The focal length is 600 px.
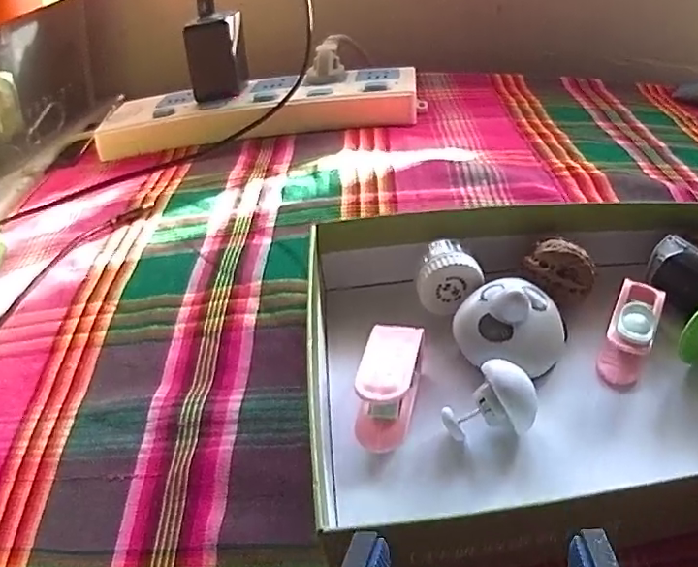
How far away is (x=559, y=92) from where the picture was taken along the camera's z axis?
0.488m

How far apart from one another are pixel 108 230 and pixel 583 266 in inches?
10.70

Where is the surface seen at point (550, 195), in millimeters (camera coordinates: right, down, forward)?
(112, -53, 326)

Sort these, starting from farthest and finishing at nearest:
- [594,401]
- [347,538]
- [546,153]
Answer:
[546,153]
[594,401]
[347,538]

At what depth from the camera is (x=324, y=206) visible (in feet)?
1.088

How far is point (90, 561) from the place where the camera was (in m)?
0.171

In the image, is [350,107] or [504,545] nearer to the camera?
[504,545]

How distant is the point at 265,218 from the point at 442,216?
11.9 centimetres

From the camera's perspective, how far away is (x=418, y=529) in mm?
132

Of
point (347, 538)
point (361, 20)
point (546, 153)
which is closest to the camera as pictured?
point (347, 538)

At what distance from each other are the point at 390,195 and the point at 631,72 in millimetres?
399

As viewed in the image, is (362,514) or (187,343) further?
(187,343)

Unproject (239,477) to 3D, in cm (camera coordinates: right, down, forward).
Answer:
(-3.8, 6.3, 19.2)

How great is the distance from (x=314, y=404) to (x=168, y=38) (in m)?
0.553

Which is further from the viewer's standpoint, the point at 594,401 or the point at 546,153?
the point at 546,153

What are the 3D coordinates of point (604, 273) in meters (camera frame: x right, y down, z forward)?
(0.117, -0.007, 0.258)

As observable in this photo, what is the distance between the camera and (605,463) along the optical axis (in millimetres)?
176

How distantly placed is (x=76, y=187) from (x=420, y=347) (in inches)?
13.33

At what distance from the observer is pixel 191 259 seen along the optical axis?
12.07 inches

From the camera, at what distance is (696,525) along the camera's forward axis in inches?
5.73

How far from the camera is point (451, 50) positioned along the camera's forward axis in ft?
1.911

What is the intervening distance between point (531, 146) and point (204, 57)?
25.1cm

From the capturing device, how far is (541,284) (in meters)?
0.233
